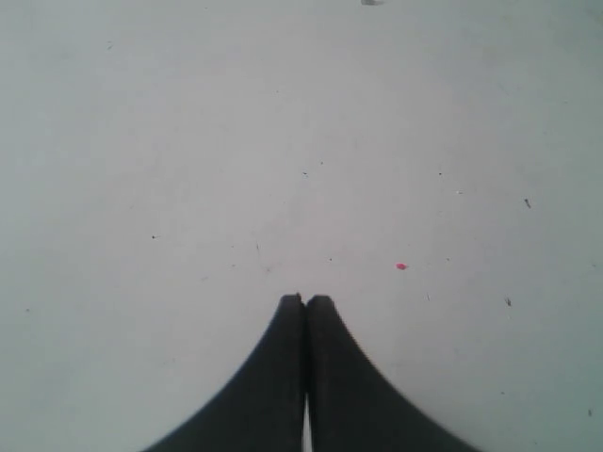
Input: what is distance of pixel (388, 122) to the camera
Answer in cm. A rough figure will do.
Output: Roughly 35 cm.
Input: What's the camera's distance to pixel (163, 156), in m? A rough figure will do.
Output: I'd say 0.33 m.
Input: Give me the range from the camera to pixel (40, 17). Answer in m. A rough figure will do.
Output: The depth is 0.49 m.
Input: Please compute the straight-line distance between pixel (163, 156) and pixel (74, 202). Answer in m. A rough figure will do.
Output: The distance is about 0.06 m.
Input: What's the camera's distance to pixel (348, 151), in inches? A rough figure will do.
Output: Roughly 13 in from the viewpoint.
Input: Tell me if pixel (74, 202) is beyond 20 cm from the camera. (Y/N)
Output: Y
